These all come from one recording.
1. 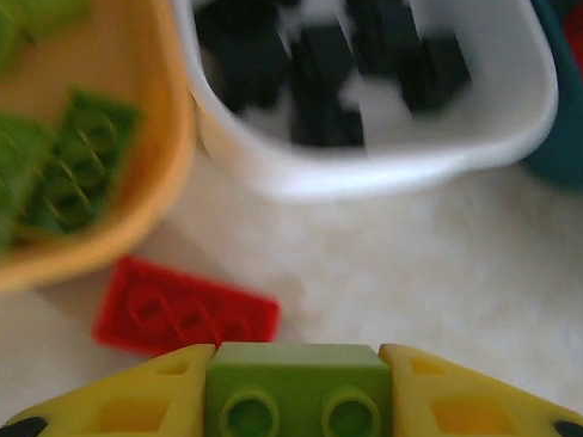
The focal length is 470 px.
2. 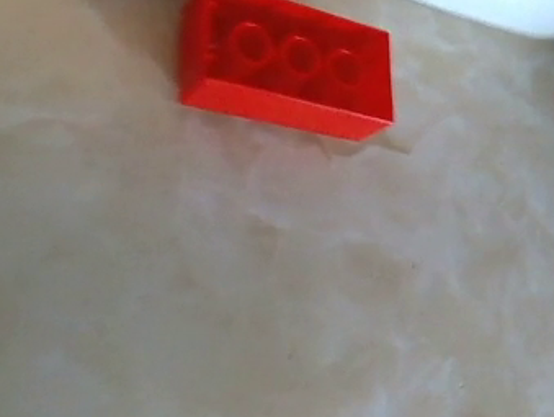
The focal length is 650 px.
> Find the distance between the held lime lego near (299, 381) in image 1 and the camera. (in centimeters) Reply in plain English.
7.4 centimeters from the camera.
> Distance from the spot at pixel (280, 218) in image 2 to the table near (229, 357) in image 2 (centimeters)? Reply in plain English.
That's roughly 4.5 centimeters.
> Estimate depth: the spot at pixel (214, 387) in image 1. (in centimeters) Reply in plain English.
Roughly 7.5 centimeters from the viewpoint.
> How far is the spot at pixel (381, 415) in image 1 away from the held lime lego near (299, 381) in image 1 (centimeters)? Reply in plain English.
About 1.4 centimeters, straight-line.
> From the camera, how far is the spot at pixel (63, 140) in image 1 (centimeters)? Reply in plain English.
Its depth is about 18.9 centimeters.
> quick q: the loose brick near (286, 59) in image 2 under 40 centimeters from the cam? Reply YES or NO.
YES
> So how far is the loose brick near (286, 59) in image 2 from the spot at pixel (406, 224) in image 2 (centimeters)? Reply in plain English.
Around 7.3 centimeters, point to point.
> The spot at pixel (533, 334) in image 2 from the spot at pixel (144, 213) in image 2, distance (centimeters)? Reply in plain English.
roughly 15.4 centimeters
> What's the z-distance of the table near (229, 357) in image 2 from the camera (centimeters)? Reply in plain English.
That's 18.0 centimeters.
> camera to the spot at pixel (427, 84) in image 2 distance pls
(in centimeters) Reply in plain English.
It's 24.3 centimeters away.
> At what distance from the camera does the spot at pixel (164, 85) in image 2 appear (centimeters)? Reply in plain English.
Maybe 18.8 centimeters.
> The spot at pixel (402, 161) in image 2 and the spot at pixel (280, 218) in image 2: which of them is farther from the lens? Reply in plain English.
Probably the spot at pixel (402, 161) in image 2.
